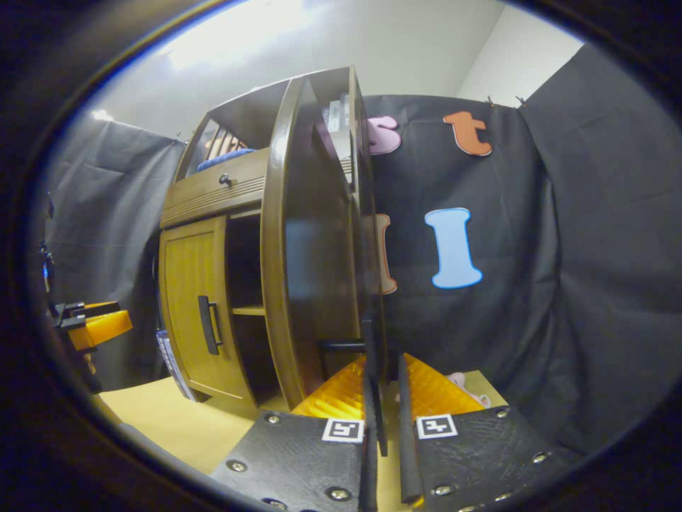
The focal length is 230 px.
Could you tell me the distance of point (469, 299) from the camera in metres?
0.640

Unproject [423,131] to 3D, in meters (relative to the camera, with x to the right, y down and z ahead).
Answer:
(0.314, -0.590, 0.765)

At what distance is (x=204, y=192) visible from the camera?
45.6 cm

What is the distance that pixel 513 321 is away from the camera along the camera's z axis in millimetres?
591

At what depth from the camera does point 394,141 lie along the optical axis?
2.570 feet

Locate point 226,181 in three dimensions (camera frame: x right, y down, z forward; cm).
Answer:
(-25.8, -18.1, 43.2)

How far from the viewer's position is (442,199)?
0.714m

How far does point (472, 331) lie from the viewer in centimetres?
62.6

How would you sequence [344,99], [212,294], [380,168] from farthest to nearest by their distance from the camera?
[380,168]
[344,99]
[212,294]

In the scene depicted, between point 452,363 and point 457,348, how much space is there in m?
0.064

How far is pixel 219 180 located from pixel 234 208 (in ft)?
0.299

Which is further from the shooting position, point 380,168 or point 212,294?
point 380,168

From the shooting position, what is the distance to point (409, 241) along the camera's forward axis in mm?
717

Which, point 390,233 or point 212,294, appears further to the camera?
point 390,233

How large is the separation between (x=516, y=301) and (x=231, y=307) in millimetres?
845

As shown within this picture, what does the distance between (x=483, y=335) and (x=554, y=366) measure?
1.330 ft

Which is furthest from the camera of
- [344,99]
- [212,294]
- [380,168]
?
[380,168]

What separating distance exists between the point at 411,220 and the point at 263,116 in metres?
0.762

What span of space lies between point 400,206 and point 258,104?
2.391 feet

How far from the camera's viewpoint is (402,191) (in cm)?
75.0

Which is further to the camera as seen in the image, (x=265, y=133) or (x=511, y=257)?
(x=265, y=133)

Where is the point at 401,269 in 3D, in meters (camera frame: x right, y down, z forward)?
(0.191, 0.050, 0.710)

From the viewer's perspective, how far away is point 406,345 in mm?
672
